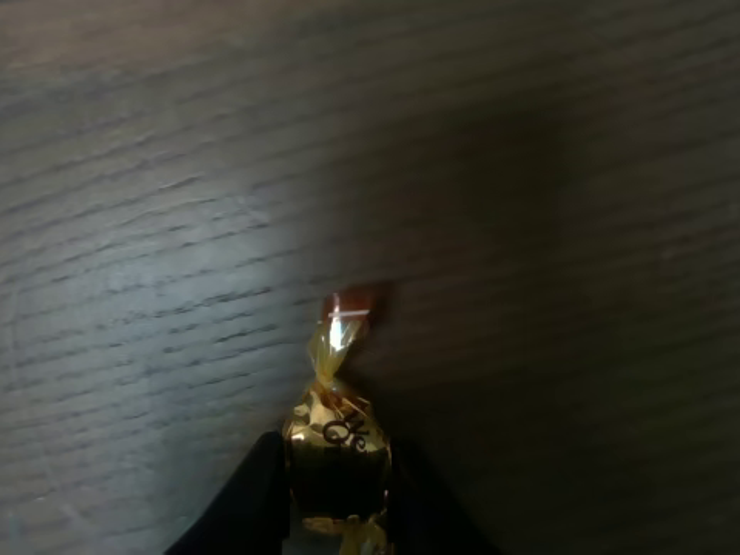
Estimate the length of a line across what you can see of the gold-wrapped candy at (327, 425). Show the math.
True span ≈ 1.6 cm
Opposite edges: (285, 430), (375, 420)
Apparent span = √((375 - 285)² + (430 - 420)²) = 91 px
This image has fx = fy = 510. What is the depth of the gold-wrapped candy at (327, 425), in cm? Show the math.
Distance from the camera = focal length × true span / apparent span = 510 × 1.6 / 91 = 9.0 cm
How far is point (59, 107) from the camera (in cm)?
9.6
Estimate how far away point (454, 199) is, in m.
0.099
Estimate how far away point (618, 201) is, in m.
0.099
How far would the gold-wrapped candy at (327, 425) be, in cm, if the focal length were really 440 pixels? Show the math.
Distance from the camera = focal length × true span / apparent span = 440 × 1.6 / 91 = 7.7 cm
